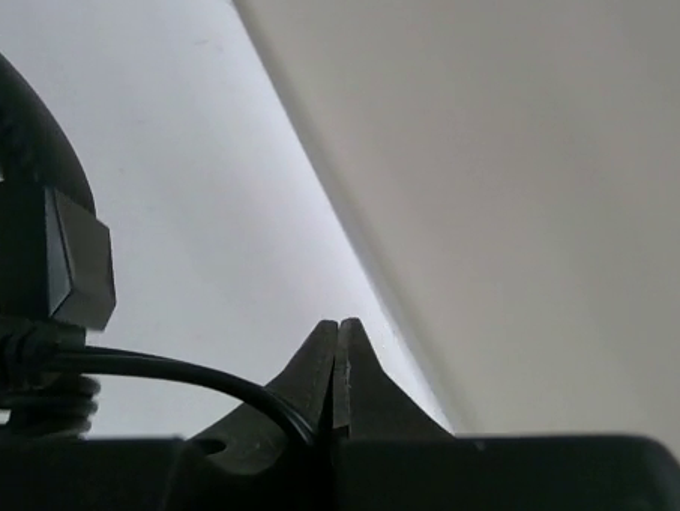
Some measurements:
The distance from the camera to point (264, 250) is 24.0 in.
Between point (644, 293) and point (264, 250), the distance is 14.0 in.
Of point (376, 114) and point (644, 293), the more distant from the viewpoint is point (376, 114).
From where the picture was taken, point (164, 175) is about 22.7 in away.
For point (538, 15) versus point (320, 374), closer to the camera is point (320, 374).
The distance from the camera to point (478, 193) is 22.0 in.
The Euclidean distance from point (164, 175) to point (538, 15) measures 14.3 in.
